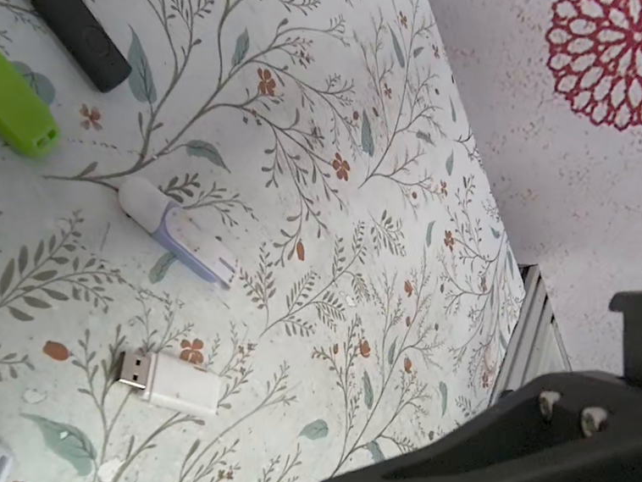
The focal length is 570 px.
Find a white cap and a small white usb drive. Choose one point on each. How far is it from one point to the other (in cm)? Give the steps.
White cap: pixel (141, 197), depth ≈ 23.9 cm
Small white usb drive: pixel (175, 385), depth ≈ 23.9 cm
Gap in the image plane ≈ 7.5 cm
Depth gap = 23.9 − 23.9 = 0.0 cm
Distance = √(gap in the image plane² + depth gap²) = √(7.5² + 0.0²) = 7.5 cm
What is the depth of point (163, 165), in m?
0.254
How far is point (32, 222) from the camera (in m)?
0.203
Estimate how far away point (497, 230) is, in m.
0.601
